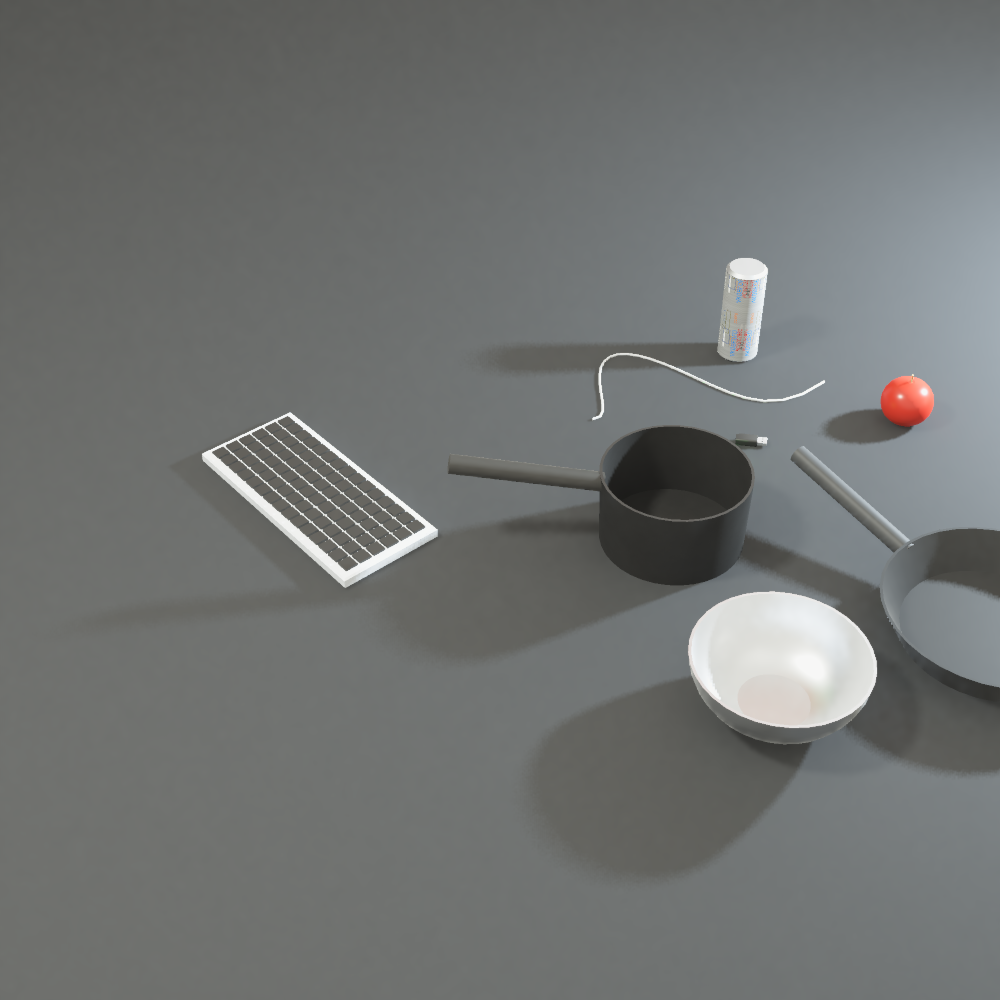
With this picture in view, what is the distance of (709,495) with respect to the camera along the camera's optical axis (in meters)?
1.589

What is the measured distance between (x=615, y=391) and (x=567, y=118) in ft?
2.749

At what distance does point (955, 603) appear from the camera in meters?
1.452

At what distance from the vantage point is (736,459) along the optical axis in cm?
152.4

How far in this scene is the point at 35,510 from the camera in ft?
5.241

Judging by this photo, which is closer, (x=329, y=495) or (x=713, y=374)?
(x=329, y=495)

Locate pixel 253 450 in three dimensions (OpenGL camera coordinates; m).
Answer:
(-0.302, 0.061, -1.653)

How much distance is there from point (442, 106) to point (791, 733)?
157.0 centimetres

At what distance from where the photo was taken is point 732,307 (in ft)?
5.775

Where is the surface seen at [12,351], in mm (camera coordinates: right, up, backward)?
(-670, 204, -1858)

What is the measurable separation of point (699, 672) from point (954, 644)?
284mm

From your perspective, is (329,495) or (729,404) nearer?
(329,495)

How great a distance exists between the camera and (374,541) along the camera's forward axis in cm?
152.5

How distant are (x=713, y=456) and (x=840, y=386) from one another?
0.309 metres

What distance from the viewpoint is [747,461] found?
4.920 feet

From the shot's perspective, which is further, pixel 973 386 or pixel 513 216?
pixel 513 216

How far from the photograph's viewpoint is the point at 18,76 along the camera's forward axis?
258.5cm
